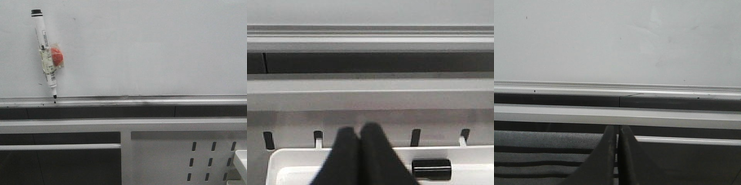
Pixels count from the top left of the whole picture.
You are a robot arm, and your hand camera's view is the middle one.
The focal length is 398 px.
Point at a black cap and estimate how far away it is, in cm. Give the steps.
Pixel: (431, 168)
Opposite edges: (431, 159), (431, 179)
Span in pixels = 179 - 159 = 20 px
Physical span: about 1.6 cm
Distance from the camera = focal length * physical span / span in pixels = 398 * 1.6 / 20 = 31.8 cm
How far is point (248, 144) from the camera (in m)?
0.34
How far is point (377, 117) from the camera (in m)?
0.31
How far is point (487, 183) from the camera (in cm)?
32.3
